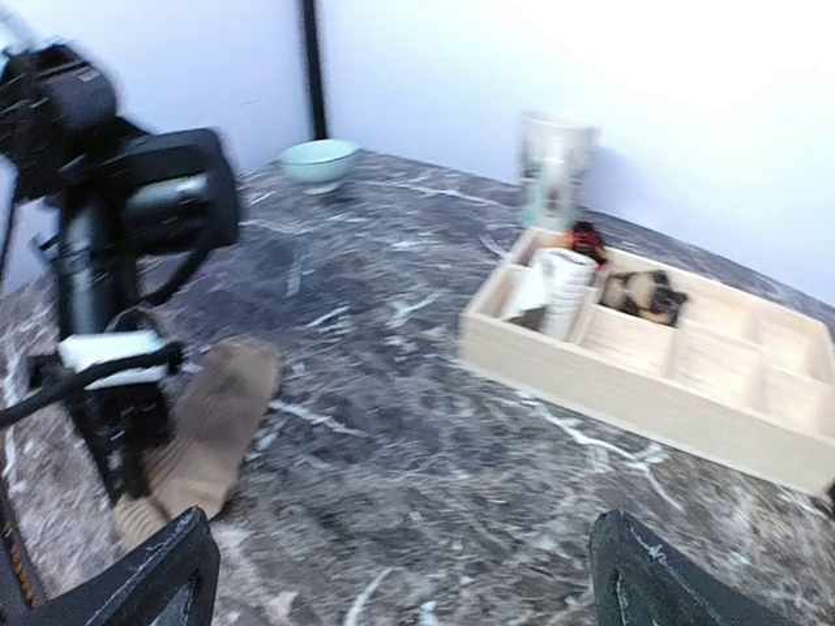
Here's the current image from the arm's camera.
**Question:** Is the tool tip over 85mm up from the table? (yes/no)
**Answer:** Yes.

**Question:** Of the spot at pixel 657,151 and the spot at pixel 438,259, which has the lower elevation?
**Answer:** spot at pixel 438,259

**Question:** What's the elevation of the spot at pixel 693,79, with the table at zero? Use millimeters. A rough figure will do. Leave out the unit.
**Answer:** 204

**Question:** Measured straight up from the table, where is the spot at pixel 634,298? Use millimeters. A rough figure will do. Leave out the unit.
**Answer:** 53

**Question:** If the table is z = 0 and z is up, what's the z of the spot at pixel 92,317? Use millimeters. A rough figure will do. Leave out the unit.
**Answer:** 121

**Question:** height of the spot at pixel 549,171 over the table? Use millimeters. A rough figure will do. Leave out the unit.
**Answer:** 87

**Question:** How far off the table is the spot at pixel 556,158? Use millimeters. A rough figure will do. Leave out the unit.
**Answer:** 103

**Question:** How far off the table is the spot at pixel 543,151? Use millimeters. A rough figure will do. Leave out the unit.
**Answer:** 107

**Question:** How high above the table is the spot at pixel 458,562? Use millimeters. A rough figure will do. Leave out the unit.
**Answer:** 0

